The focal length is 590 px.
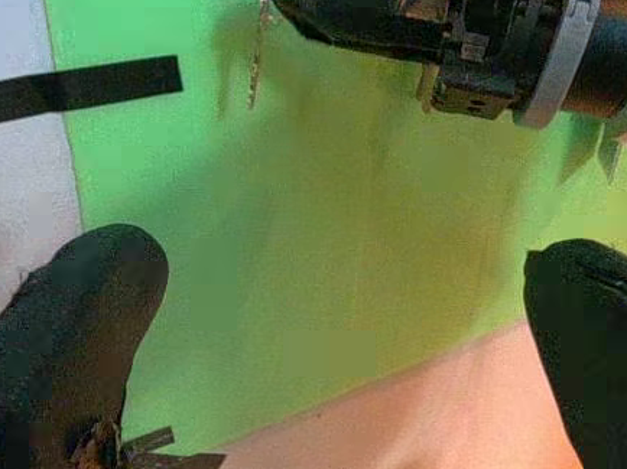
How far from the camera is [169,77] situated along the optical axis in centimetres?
26.2

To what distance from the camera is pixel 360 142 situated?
0.334m

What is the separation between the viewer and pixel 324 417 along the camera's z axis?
0.449m

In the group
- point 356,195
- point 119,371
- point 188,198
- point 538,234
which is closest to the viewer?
point 119,371

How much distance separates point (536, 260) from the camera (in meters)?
0.103

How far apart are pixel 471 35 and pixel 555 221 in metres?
0.315

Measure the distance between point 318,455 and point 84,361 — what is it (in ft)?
1.421

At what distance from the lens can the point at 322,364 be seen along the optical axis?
415mm

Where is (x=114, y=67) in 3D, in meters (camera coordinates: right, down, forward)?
(-0.085, -0.072, 0.247)

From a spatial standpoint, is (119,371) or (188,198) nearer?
(119,371)

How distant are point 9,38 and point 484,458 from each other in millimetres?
597

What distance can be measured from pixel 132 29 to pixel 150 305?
0.604ft

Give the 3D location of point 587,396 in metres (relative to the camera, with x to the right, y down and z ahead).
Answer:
(0.037, 0.022, 0.082)

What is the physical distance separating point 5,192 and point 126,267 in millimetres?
196

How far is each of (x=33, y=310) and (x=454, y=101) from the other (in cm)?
18.6

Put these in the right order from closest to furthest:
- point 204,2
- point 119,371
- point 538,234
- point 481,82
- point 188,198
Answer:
point 119,371, point 481,82, point 204,2, point 188,198, point 538,234

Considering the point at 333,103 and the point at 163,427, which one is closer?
the point at 333,103

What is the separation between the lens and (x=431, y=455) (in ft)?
1.865

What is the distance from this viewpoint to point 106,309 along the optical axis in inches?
3.02

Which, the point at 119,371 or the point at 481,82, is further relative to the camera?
the point at 481,82

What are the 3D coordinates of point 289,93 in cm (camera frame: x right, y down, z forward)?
(-1.2, -7.2, 29.6)

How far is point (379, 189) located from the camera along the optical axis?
1.179ft

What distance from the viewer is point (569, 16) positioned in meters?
0.193
